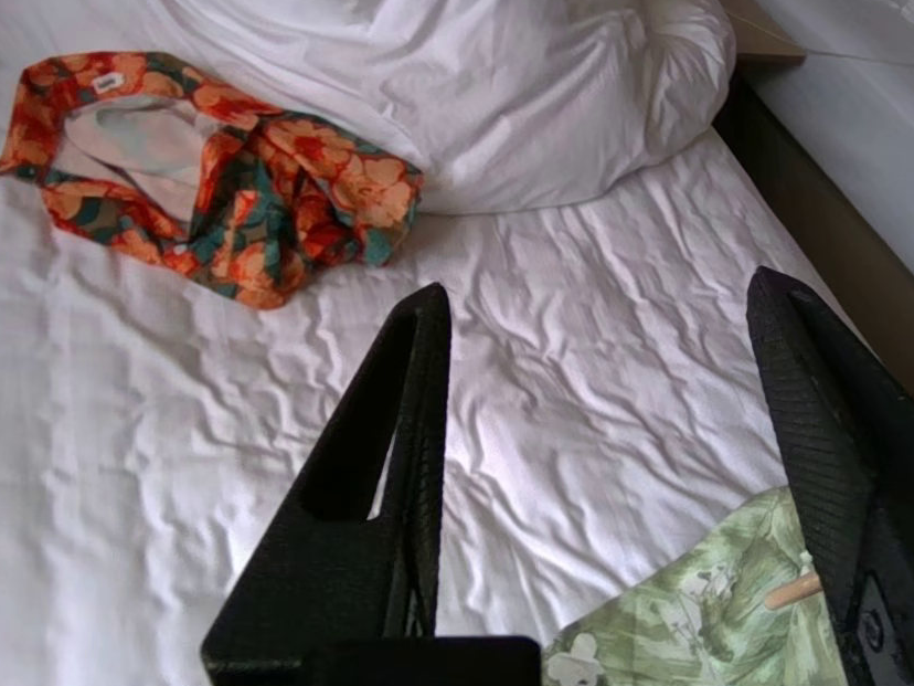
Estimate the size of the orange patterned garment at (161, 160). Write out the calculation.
Physical size ≈ 44.7 cm
Opposite edges: (15, 100), (391, 255)
Size in pixels = √((391 − 15)² + (255 − 100)²) = 407 px
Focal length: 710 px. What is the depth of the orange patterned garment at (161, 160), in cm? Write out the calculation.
Depth = focal length × physical size ÷ size in pixels = 710 × 44.7 ÷ 407 = 78.0 cm
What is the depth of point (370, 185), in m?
0.789
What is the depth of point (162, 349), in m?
0.700
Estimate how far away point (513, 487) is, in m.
0.697
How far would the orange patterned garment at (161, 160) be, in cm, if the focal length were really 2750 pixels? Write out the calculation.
Depth = focal length × physical size ÷ size in pixels = 2750 × 44.7 ÷ 407 = 302.0 cm
